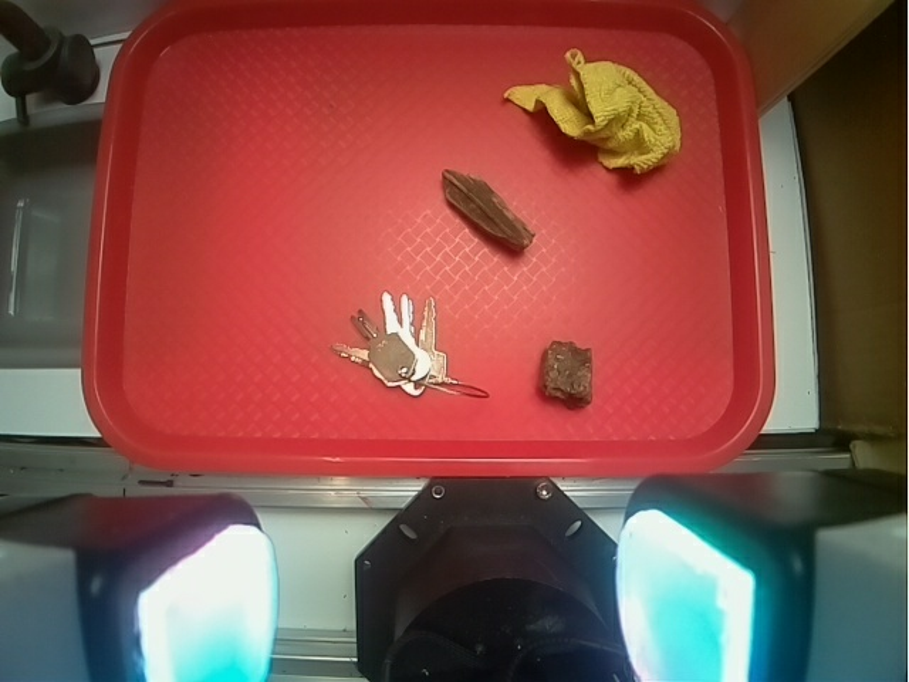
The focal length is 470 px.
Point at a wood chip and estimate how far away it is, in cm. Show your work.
Position in the image: (487, 212)
Endpoints: (445, 171), (524, 249)
Span in the image = sqrt((524 - 445)^2 + (249 - 171)^2) = 111 px
Real span ≈ 6.4 cm
Distance from the camera = focal length * real span / span in the image = 470 * 6.4 / 111 = 27.1 cm
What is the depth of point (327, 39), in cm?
28.8
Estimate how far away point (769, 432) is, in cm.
26.7
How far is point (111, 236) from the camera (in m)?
0.275
